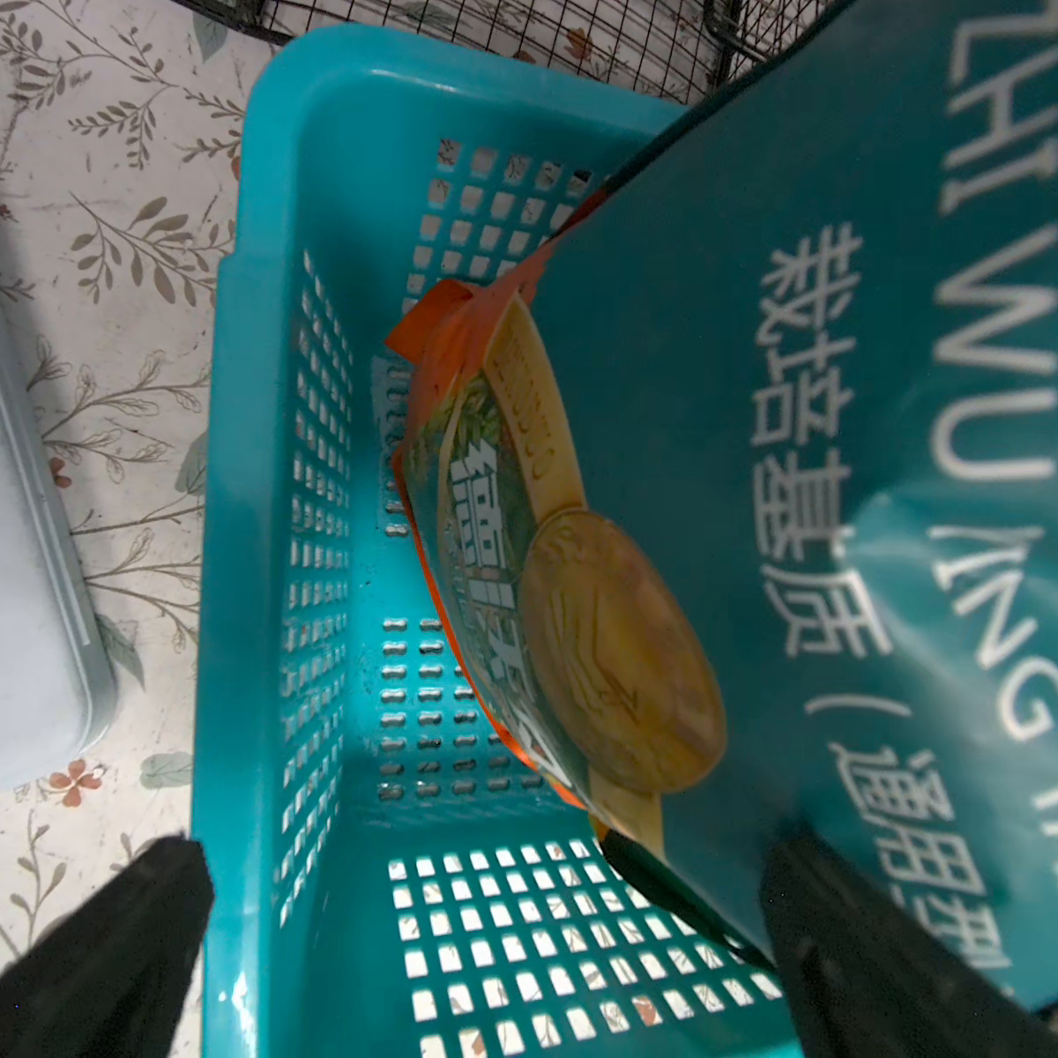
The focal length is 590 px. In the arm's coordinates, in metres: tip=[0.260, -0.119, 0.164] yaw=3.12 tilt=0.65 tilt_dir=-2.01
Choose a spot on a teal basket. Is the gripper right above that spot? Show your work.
Teal basket: at (428, 920)
Spot straight below the gripper: (367, 702)
Gap right in the image ≈ 0.016 m
Gap up in the image ≈ -0.062 m
Image right, in the arm's axes = (cos(yaw), sin(yaw)) = (cos(3.12), sin(3.12)) = (-1.000, 0.022)
Image up, in the arm's axes = (-sin(yaw), cos(yaw)) = (-0.022, -1.000)
Move = gap right × image right + gap up × image up = 0.016 × (-1.000, 0.022) + (-0.062) × (-0.022, -1.000) = (-0.015, 0.062) m
Target = tip + move = (0.260, -0.119) + (-0.015, 0.062) = (0.245, -0.057) m
Distance to move = √((-0.015)² + 0.062²) = 0.064 m
Lined up (within 0.02 m)? 0.064 ≥ 0.02, so no
